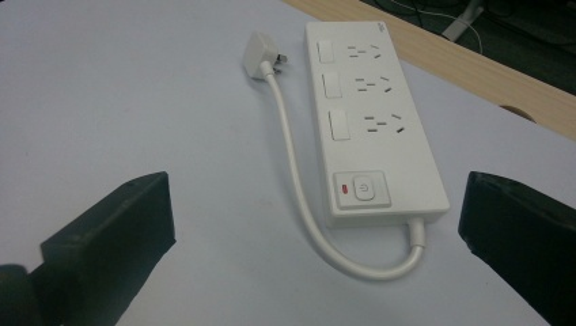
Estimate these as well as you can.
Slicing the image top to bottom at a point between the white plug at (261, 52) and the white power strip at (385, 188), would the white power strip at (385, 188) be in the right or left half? right
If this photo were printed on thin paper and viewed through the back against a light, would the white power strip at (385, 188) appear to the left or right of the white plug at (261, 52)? left
